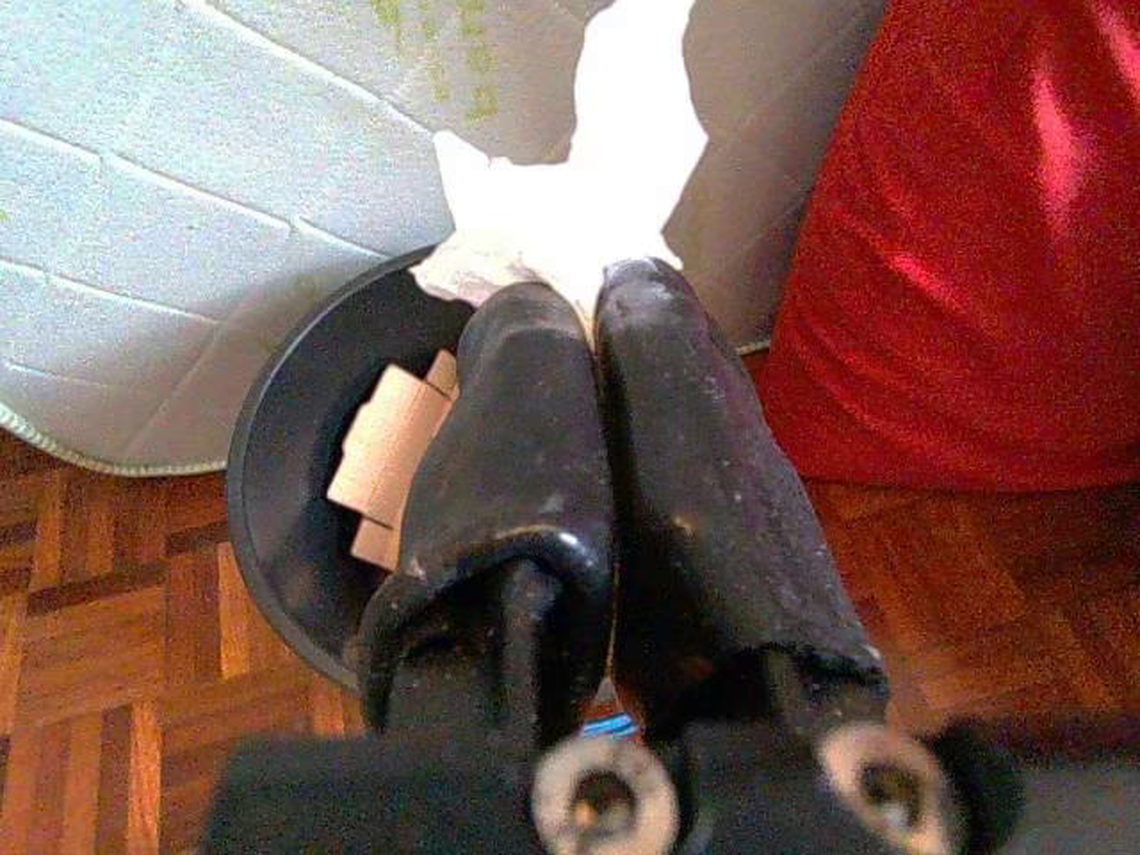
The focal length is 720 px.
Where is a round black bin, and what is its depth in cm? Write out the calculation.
Position in the image: (310, 588)
Edge pixels: (274, 626), (385, 265)
Size in the image = √((385 - 274)² + (626 - 265)²) = 378 px
True size ≈ 21.1 cm
Depth = focal length · true size / size in the image = 720 · 21.1 / 378 = 40.2 cm
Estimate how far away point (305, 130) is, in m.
0.402
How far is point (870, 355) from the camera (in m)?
0.494
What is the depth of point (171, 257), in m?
0.457
